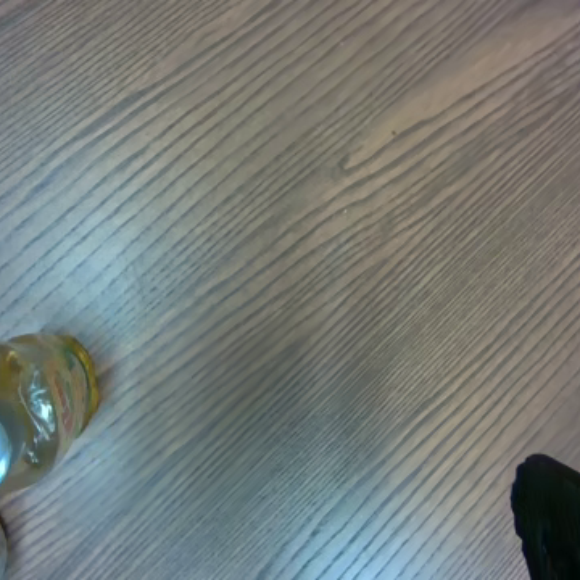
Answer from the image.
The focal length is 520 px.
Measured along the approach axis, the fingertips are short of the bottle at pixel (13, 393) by 83 mm.
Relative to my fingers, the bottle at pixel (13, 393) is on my left.
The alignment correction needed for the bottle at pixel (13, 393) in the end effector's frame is 91 mm left and 42 mm down.
